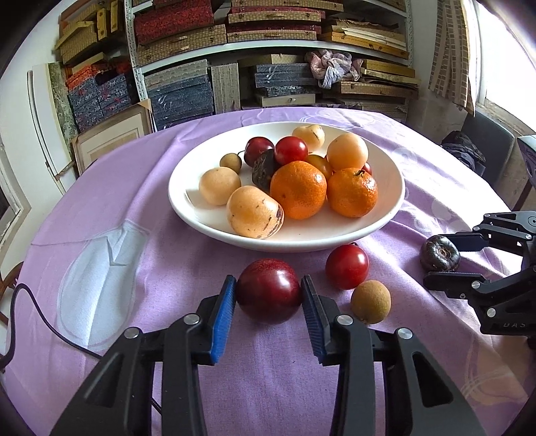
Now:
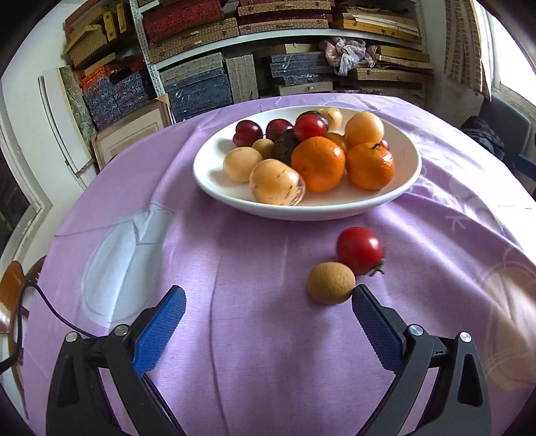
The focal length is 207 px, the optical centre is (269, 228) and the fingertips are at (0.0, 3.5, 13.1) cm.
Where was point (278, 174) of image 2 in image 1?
[257, 204]
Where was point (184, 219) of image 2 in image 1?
[158, 243]
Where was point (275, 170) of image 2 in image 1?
[254, 200]
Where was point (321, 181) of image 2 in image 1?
[301, 209]
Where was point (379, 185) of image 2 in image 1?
[361, 213]
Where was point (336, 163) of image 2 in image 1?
[317, 190]
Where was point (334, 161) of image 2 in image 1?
[316, 188]
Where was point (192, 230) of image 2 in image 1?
[167, 256]
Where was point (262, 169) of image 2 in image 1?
[240, 197]
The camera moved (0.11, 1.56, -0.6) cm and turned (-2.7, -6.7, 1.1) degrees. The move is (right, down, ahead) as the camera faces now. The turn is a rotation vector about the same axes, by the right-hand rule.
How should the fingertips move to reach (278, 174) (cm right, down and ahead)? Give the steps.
Same point in image 1: (257, 204)
Lens distortion: small
Corrected for the turn = (257, 204) rotated by (2.7, 6.7, -1.1) degrees = (281, 194)
Disparity in y = 194 - 174 = 20 px
Pixels from centre = 194 - 228 = -34 px
Depth = (focal length · move down - pixels from centre · move ahead) / disparity = (207 · 1.56 - (-34) · (-0.6)) / 20 = (322.92 - 20.4) / 20 = 302.52 / 20 = 15.1 cm
Right of the camera = (x - centre x) · depth / focal length = (278 - 269) · 15.1 / 207 = 0.7 cm
Down from the camera = (y - centre y) · depth / focal length = (174 - 228) · 15.1 / 207 = -3.9 cm
Offset = (right, down, depth) - fingertips = (0.7, -3.9, 15.1) - (0.0, 3.5, 13.1) = (0.7, -7.4, 2.0) cm
Would closing now pinch that exact spot? no
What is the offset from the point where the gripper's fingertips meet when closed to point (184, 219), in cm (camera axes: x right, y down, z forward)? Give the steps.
Same point in image 1: (158, 243)
Lens distortion: too large to triangulate
Estimated depth ≈ 18.7 cm
Right of the camera ≈ -8.2 cm
Down from the camera ≈ -0.8 cm
Offset = (right, down, depth) - fingertips = (-8.2, -0.8, 18.7) - (0.0, 3.5, 13.1) = (-8.2, -4.3, 5.6) cm
Would closing now pinch that exact spot? no
